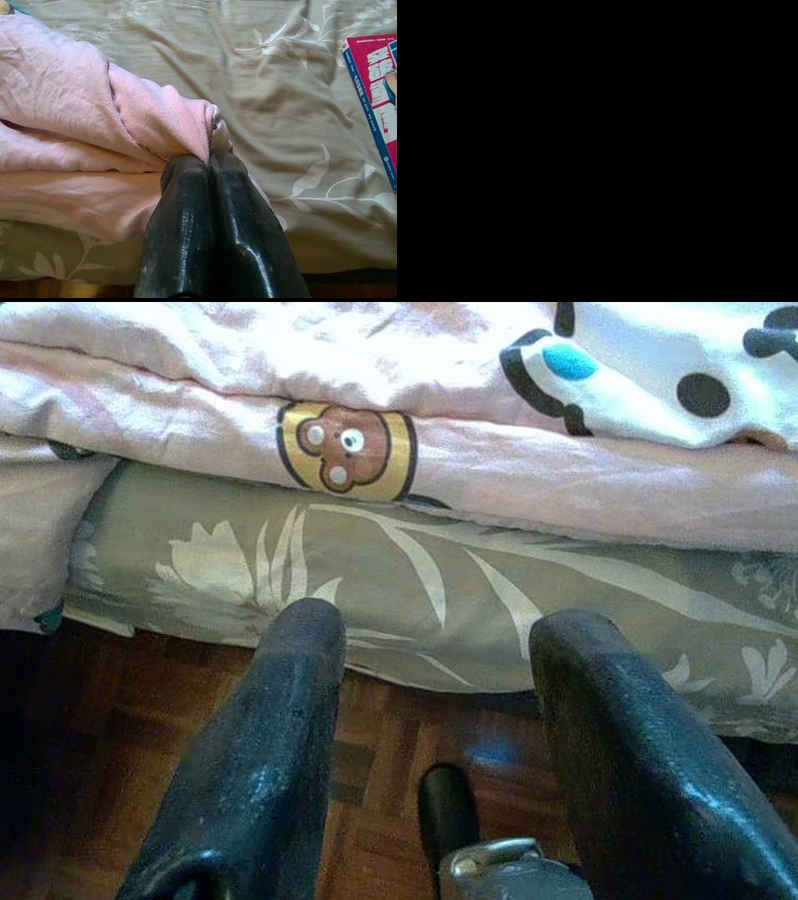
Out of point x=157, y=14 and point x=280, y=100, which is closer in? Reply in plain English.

Should be point x=280, y=100.

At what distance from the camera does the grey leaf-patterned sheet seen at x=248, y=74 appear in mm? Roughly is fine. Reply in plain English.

Roughly 326mm from the viewpoint.

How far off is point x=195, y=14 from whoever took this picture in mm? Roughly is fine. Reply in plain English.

It's 367mm away.

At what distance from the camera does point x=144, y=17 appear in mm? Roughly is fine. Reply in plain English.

The depth is 368mm.

